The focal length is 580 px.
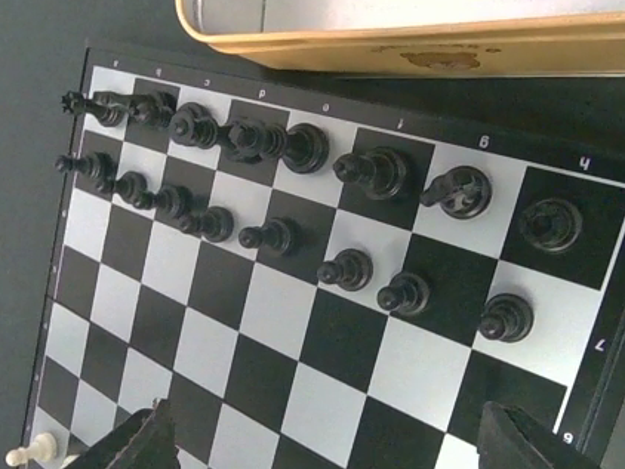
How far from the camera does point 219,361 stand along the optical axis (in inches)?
9.95

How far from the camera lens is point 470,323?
0.195 m

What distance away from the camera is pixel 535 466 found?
7.0 centimetres

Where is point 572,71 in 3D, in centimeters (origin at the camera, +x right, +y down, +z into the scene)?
(8.3, -5.2, 18.4)

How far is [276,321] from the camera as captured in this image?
23.6cm

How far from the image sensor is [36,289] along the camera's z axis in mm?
351

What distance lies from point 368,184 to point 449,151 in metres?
0.030

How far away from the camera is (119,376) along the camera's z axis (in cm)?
28.8

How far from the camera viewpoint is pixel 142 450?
78 millimetres

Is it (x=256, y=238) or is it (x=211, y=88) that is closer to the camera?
(x=256, y=238)

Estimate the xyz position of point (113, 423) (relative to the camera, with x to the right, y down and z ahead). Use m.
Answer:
(-0.101, 0.096, 0.291)

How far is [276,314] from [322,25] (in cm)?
12.0

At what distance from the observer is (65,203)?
12.21 inches

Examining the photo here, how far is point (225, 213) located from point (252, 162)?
25 millimetres

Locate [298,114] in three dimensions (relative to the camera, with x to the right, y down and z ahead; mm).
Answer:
(-6, -48, 230)

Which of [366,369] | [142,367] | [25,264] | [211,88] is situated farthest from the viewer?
[25,264]

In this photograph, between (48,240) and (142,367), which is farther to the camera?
(48,240)

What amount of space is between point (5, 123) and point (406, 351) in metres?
0.302

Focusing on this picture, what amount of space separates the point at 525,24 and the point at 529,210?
5.3 cm

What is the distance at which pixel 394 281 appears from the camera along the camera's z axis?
202mm

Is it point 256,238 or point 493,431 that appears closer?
point 493,431

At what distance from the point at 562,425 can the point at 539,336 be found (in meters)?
0.028

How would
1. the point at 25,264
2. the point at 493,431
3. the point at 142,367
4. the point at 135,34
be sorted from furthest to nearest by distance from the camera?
the point at 25,264
the point at 135,34
the point at 142,367
the point at 493,431
